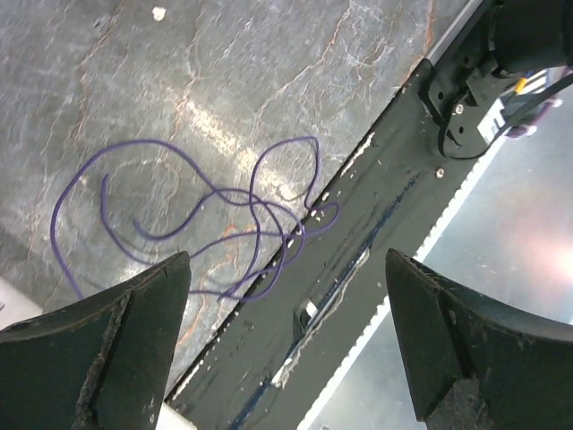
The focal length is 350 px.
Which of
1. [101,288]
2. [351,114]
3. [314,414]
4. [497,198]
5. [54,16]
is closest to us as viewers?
[54,16]

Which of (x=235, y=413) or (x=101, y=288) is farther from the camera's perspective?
(x=235, y=413)

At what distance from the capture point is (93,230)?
0.19m

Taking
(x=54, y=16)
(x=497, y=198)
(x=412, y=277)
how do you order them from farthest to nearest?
(x=497, y=198) → (x=54, y=16) → (x=412, y=277)

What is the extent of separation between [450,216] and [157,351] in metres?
0.29

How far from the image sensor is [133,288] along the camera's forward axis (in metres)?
0.10

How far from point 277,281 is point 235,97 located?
0.13 m

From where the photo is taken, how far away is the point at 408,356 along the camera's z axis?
0.396 feet

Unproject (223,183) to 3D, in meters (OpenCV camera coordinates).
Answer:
(-0.044, -0.021, 0.223)

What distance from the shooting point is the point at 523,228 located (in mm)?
390

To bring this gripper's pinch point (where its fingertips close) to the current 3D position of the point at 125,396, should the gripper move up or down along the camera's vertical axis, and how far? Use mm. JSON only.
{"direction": "down", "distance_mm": 28}

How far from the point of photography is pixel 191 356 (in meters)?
0.24

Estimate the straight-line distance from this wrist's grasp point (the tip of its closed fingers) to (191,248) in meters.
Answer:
0.10

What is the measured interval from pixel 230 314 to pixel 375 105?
18.8 cm

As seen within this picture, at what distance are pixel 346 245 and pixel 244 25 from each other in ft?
0.56

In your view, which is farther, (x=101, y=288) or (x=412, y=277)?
(x=101, y=288)

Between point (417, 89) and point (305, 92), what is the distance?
10.4cm

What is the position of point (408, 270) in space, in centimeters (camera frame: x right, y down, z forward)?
(4.1, 1.9, 12.2)

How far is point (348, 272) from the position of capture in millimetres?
284

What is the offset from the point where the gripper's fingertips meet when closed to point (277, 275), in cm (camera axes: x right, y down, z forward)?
(-0.8, 2.4, 10.6)

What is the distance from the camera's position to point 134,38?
18.4 cm

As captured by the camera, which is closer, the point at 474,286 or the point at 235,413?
the point at 235,413

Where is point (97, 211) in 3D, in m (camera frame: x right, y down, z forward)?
(-0.108, -0.002, 0.193)

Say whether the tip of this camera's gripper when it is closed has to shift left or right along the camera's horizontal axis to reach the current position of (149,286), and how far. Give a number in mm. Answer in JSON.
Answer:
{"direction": "left", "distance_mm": 41}

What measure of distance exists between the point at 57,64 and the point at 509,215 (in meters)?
0.41

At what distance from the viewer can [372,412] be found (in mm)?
334

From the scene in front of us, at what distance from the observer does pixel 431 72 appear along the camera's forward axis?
0.927ft
